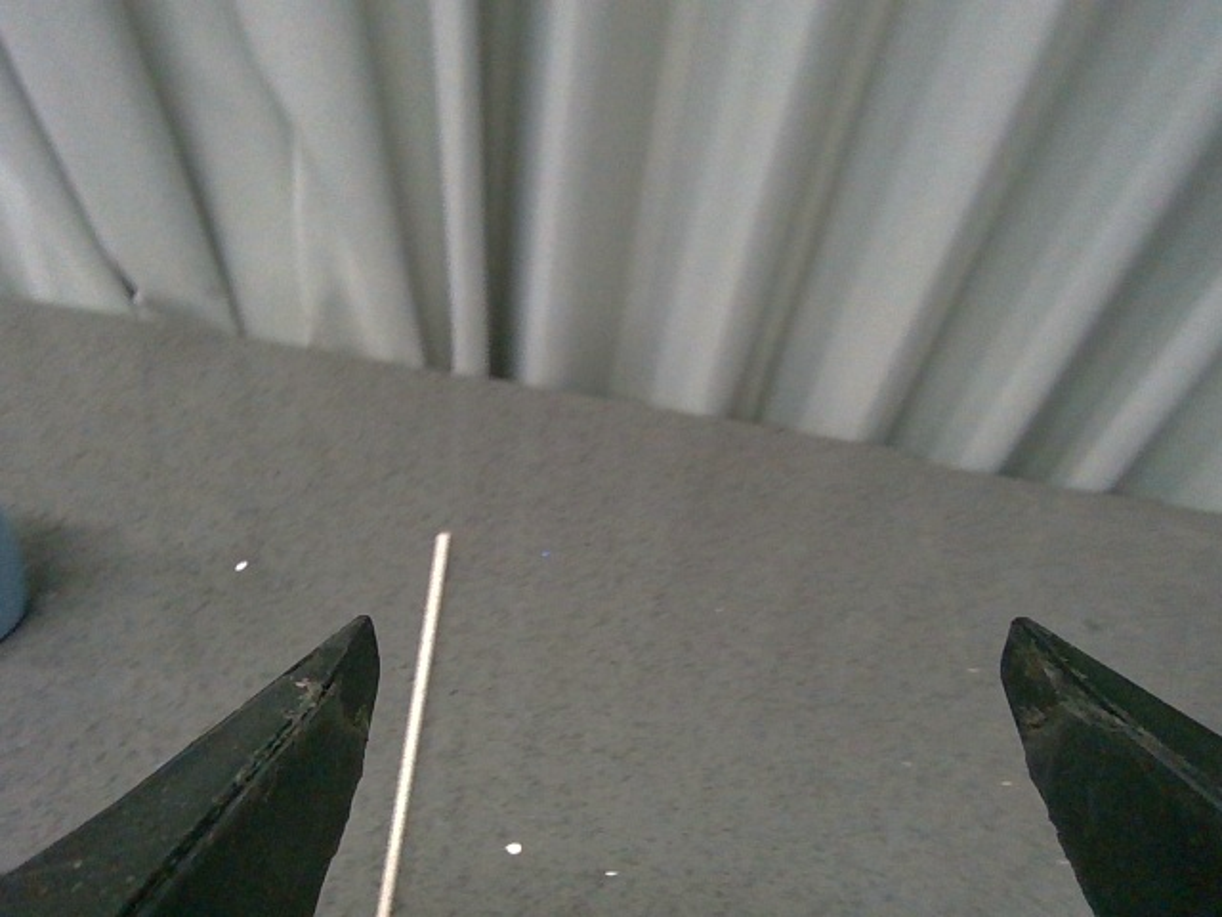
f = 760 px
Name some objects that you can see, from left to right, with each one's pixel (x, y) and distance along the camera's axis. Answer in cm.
1. blue cylindrical object: [12, 575], 39.5 cm
2. thin wooden stick: [426, 644], 42.9 cm
3. gray curtain: [963, 234], 52.2 cm

